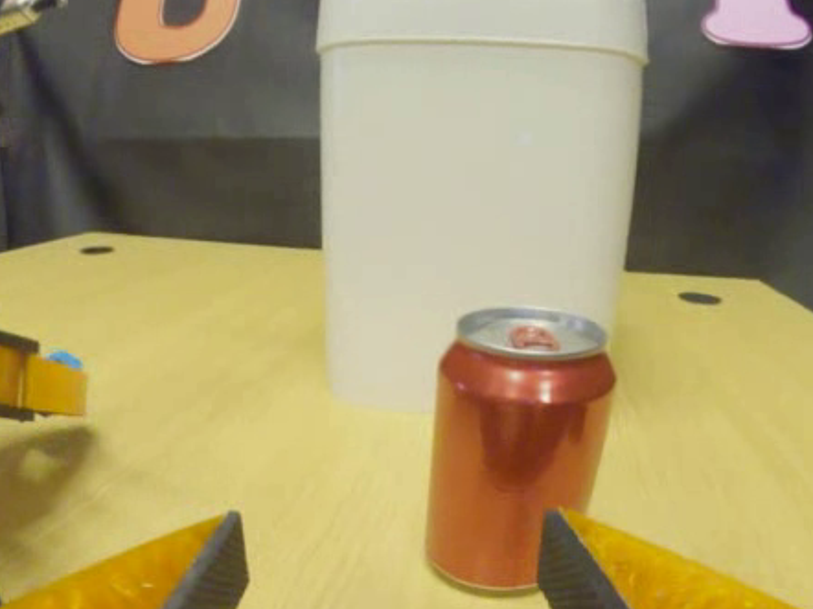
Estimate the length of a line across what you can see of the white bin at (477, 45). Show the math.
Real size ≈ 18.1 cm
Opposite edges: (322, 139), (635, 139)
Size in the image = 635 - 322 = 313 px
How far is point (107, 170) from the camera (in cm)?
96.3
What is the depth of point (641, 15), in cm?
29.4
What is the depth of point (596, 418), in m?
0.184
